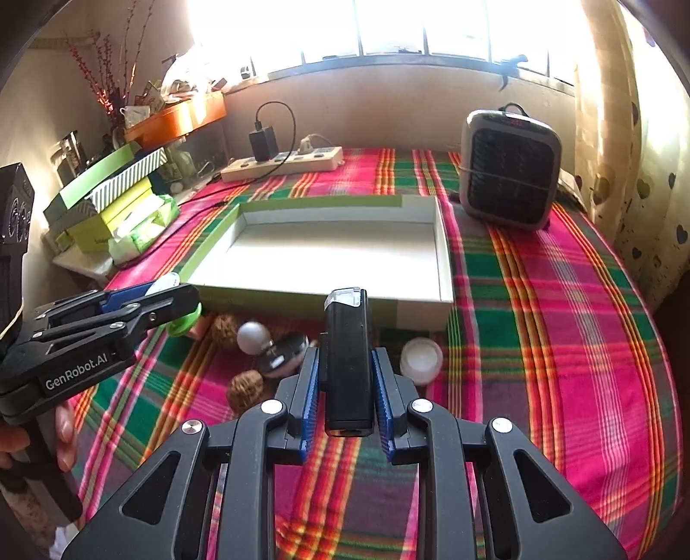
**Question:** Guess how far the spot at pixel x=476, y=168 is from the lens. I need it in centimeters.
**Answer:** 23.9 cm or so.

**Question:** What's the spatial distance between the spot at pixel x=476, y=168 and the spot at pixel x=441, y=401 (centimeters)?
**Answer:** 23.5 cm

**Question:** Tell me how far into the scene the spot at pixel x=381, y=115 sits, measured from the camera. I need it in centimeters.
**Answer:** About 48.6 cm from the camera.

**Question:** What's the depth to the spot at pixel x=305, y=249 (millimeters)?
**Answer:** Looks like 275 mm.

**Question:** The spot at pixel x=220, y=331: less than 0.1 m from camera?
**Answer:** no

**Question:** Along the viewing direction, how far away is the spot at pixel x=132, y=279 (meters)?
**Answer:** I'd say 0.297 m.

